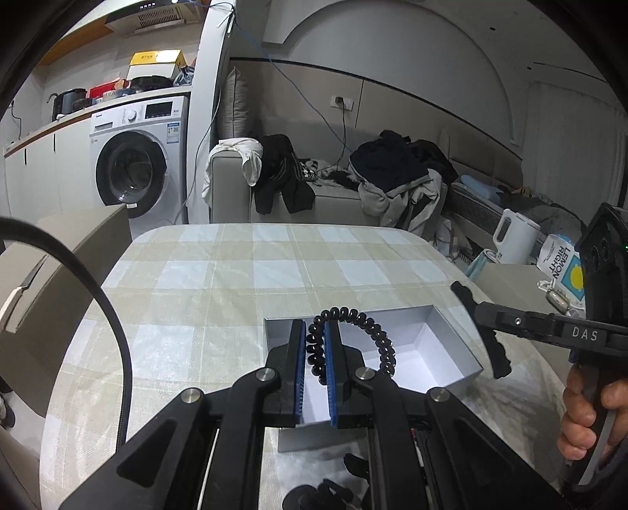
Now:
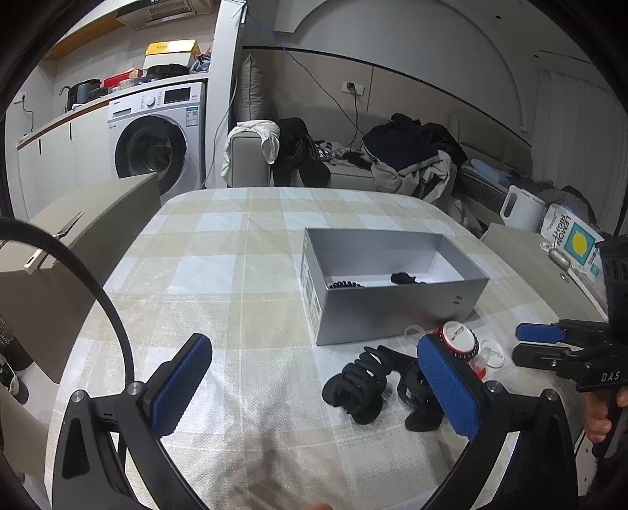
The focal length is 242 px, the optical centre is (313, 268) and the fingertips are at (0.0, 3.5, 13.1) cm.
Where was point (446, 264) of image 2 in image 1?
[435, 340]
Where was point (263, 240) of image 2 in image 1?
[227, 305]
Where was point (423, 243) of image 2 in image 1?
[409, 316]
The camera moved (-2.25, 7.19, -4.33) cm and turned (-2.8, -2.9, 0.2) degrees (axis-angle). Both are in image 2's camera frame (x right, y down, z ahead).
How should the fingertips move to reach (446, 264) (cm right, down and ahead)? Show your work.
In image 1: (435, 340)
Lens distortion: too large to triangulate
Depth by eye ≈ 27.3 cm
Right of the camera ≈ 16.8 cm
Down from the camera ≈ -0.5 cm
From the fingertips = (right, down, depth) - fingertips = (16.8, -0.5, 27.3) - (0.0, 3.5, 13.1) = (16.8, -4.0, 14.2) cm
Between the fingers? no
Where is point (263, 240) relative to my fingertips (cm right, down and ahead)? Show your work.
In image 1: (227, 305)
Lens distortion: small
Corrected for the turn = (227, 305) rotated by (2.8, 2.9, -0.2) degrees = (241, 293)
Parallax in y = 293 - 240 = 53 px
Pixels from centre = 293 - 268 = 25 px
Depth = (focal length * move down - pixels from centre * move ahead) / parallax = (242 * 7.19 - 25 * (-4.33)) / 53 = (1739.98 - (-108.25)) / 53 = 1848.23 / 53 = 34.9 cm
Right of the camera ≈ -7.4 cm
Down from the camera ≈ -4.0 cm
From the fingertips = (right, down, depth) - fingertips = (-7.4, -4.0, 34.9) - (0.0, 3.5, 13.1) = (-7.4, -7.5, 21.8) cm
Between the fingers? no
